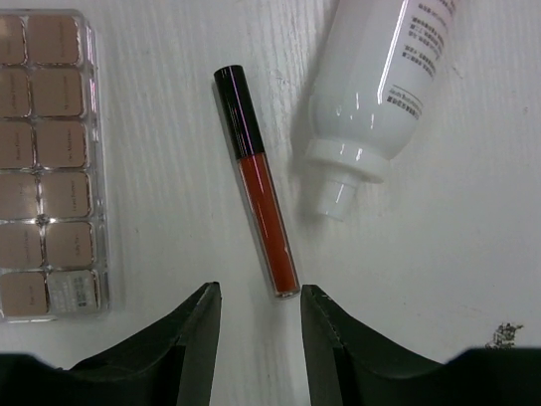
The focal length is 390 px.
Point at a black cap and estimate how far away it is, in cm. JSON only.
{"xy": [230, 80], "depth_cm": 16.4}
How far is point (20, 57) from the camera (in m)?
0.155
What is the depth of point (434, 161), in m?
0.184
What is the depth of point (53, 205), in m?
0.162
